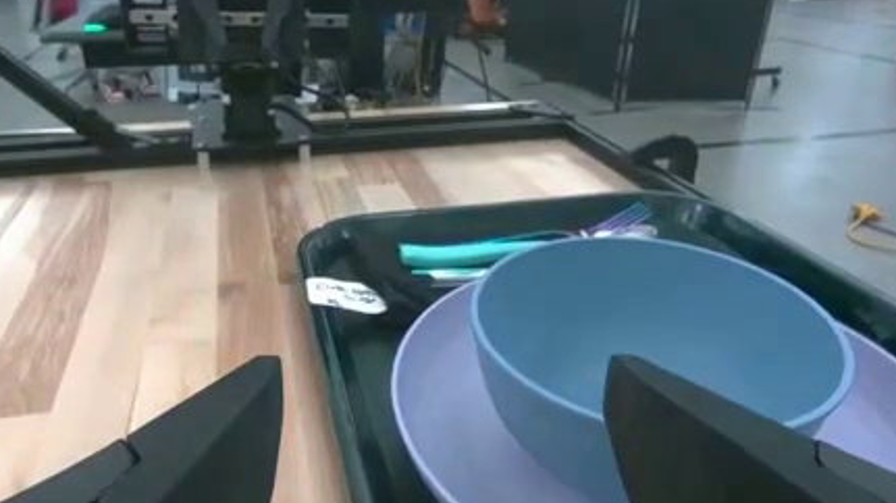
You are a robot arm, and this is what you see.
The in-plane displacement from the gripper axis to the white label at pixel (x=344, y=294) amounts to 3 cm left and 11 cm down.
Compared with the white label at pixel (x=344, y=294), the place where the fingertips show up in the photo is lower.
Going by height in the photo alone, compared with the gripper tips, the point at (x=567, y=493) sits lower.
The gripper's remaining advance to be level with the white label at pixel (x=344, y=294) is 30 cm.
